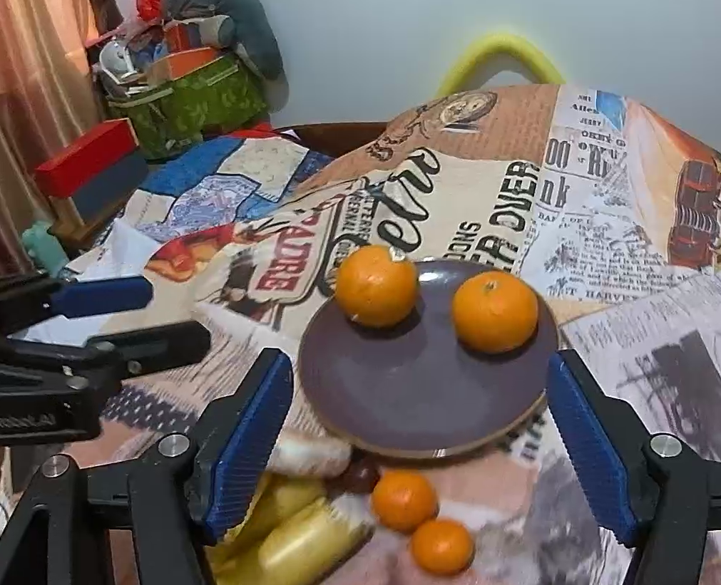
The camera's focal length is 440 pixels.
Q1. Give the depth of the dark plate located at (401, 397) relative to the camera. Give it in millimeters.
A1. 309 mm

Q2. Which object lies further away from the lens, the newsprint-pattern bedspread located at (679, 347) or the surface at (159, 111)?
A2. the surface at (159, 111)

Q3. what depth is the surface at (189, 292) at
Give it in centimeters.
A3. 45.9 cm

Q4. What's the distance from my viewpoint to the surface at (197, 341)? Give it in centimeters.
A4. 17.2 cm

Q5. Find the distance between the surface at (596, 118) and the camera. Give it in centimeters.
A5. 54.1 cm

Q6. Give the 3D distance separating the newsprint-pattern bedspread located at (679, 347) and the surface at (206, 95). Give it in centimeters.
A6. 163.1 cm

